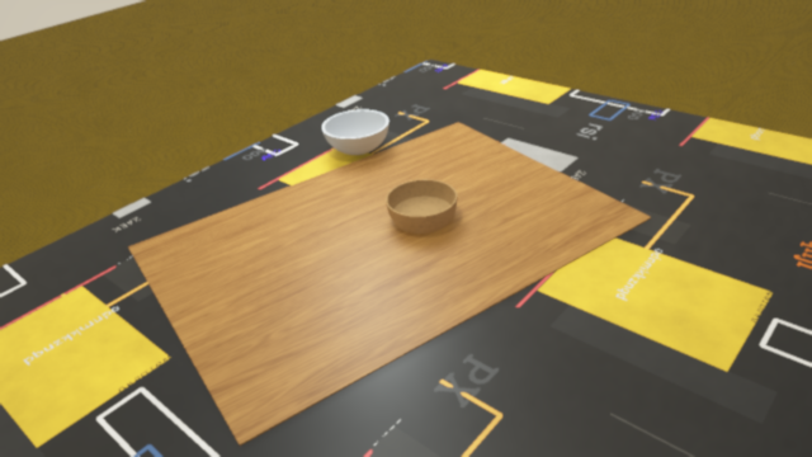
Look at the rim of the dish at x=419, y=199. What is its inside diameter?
about 8 cm

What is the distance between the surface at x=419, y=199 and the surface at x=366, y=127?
about 21 cm

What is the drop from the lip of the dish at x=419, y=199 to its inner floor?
about 2 cm

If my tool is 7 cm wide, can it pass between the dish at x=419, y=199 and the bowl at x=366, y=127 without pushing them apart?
yes

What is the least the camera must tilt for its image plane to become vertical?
about 34 degrees

